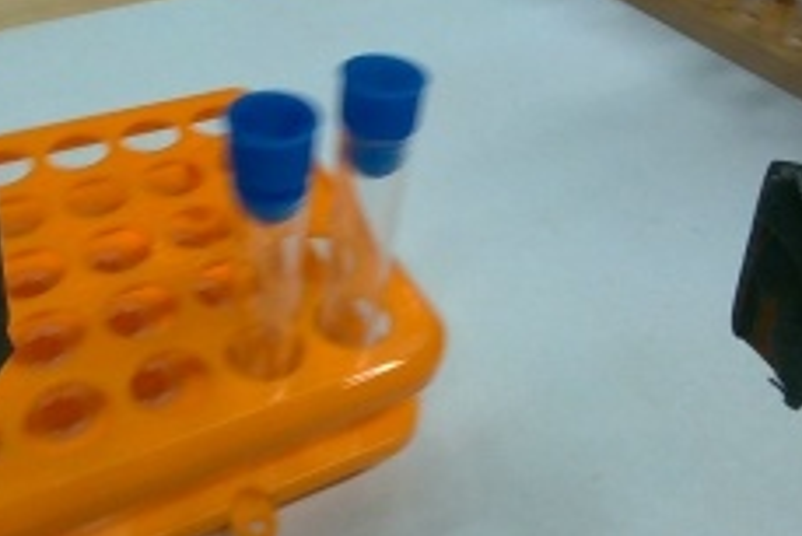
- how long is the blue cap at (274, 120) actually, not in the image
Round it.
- 0.02 metres.
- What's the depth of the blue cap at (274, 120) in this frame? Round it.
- 0.13 metres.
